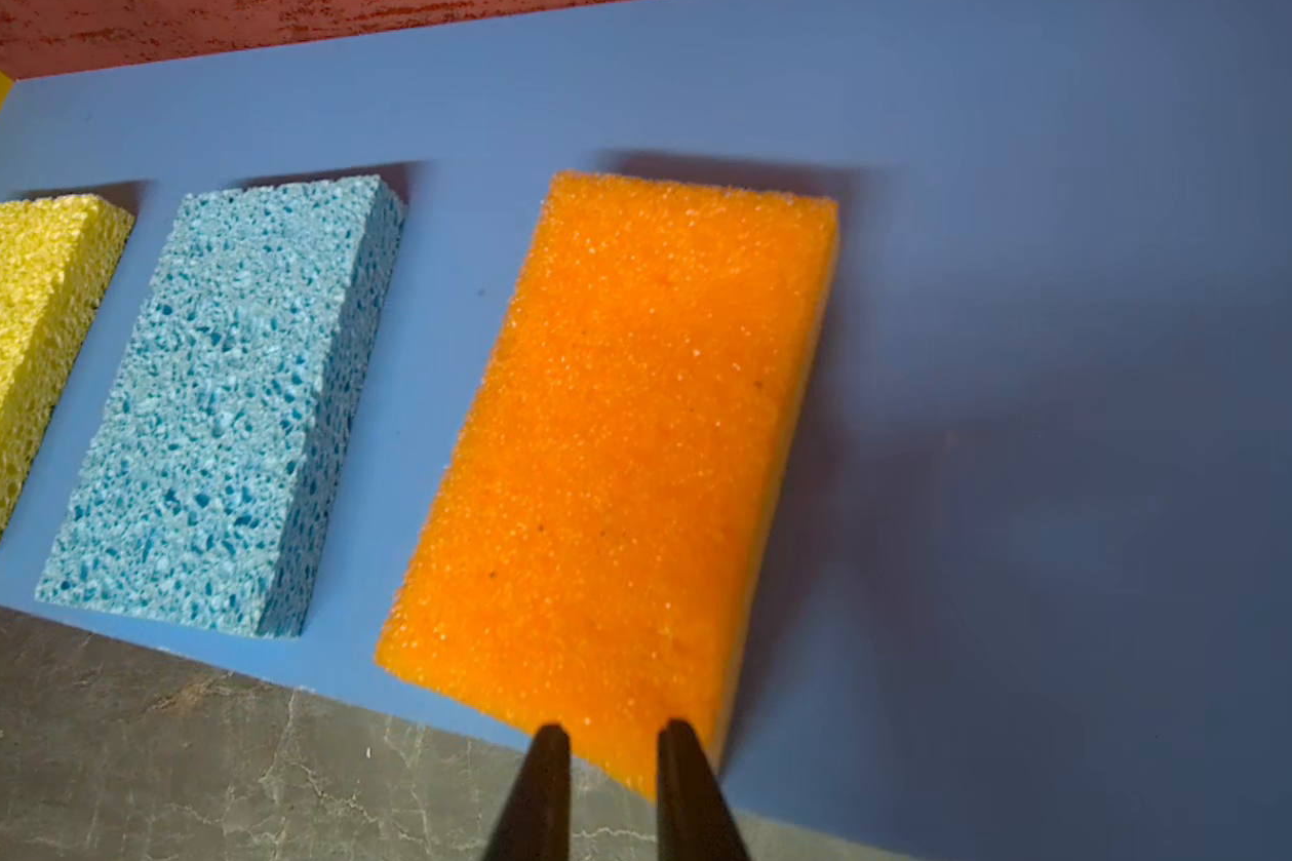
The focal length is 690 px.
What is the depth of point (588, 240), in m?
0.163
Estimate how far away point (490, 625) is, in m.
0.135
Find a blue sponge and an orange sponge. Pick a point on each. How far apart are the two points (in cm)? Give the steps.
Blue sponge: at (193, 536), depth ≈ 17.4 cm
Orange sponge: at (583, 575), depth ≈ 13.3 cm
Gap across the image ≈ 9.9 cm
Depth gap = 17.4 - 13.3 = 4.1 cm
Distance = sqrt(gap across the image^2 + depth gap^2) = sqrt(9.9^2 + 4.1^2) = 10.7 cm
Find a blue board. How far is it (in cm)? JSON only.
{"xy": [1171, 656], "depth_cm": 12.0}
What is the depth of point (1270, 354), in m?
0.131
